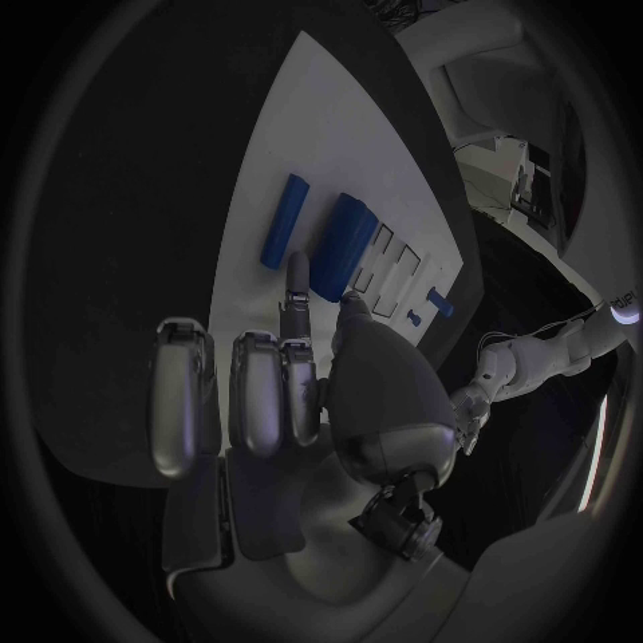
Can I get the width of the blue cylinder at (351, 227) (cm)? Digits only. 2.9
